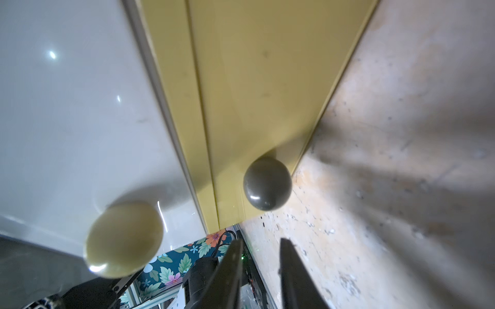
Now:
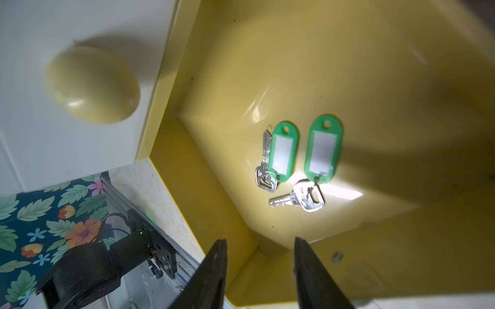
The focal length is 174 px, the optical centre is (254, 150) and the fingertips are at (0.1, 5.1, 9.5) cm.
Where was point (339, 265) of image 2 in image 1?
out of view
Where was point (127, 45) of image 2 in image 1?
[149, 189]
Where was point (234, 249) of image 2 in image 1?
out of view
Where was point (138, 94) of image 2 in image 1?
[161, 224]
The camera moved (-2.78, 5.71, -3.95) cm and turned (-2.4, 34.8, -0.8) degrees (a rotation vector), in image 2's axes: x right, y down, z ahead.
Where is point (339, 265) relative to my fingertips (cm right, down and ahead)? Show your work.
In image 1: out of view, so can't triangulate
Depth ≈ 10.8 cm
Right of the camera ≈ 5.2 cm
Down from the camera ≈ 6.7 cm
From the fingertips = (right, down, depth) - fingertips = (5.2, 6.7, 10.8) - (0.1, 5.1, 9.5) = (5.1, 1.6, 1.3) cm
Between the fingers? no
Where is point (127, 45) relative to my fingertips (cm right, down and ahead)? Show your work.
In image 1: (149, 189)
Lens distortion: small
With the camera's turn undone = (149, 189) rotated by (2.4, -34.8, 0.8) degrees = (-131, 215)
Shift in x = -131 - 127 = -258 px
Pixels from centre = -131 - 254 = -385 px
Depth = (focal length × move right - pixels from centre × move ahead) / shift = (174 × (-2.78) - (-385) × (-3.95)) / (-258) = (-483.72 - 1520.75) / (-258) = -2004.47 / (-258) = 7.8 cm
Right of the camera ≈ -5.7 cm
Down from the camera ≈ -4.4 cm
From the fingertips = (right, down, depth) - fingertips = (-5.7, -4.4, 7.8) - (0.1, 5.1, 9.5) = (-5.8, -9.5, -1.7) cm
Between the fingers? no
